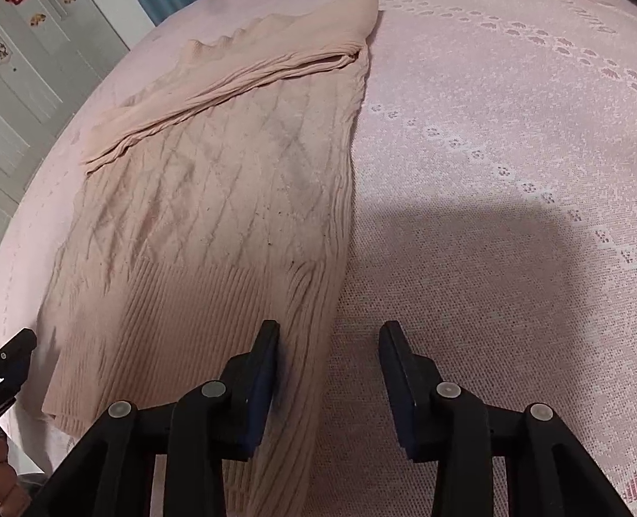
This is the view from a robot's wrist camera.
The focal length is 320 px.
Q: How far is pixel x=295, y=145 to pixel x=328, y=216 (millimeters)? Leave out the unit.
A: 68
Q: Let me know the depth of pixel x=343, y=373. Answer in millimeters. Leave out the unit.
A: 129
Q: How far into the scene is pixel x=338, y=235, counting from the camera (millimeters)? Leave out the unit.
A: 158
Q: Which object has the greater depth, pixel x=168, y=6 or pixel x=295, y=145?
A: pixel x=168, y=6
